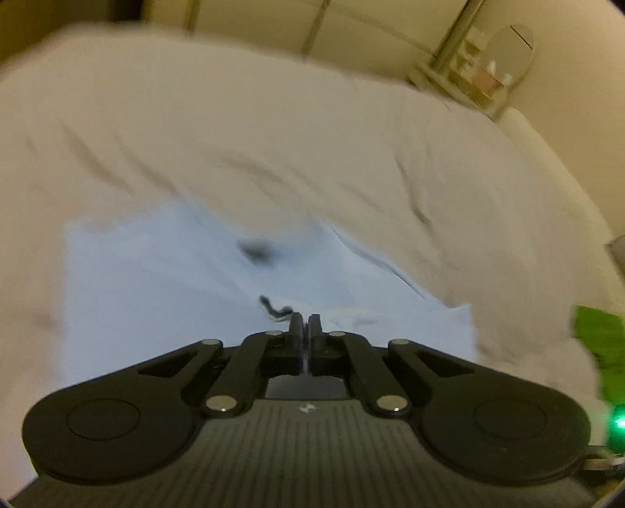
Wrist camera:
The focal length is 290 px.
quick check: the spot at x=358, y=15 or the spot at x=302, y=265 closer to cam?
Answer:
spot at x=302, y=265
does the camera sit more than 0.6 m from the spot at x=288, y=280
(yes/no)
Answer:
No
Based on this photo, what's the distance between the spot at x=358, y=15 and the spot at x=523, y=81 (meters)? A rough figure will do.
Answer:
1.03
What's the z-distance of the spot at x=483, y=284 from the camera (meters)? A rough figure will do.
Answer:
0.45
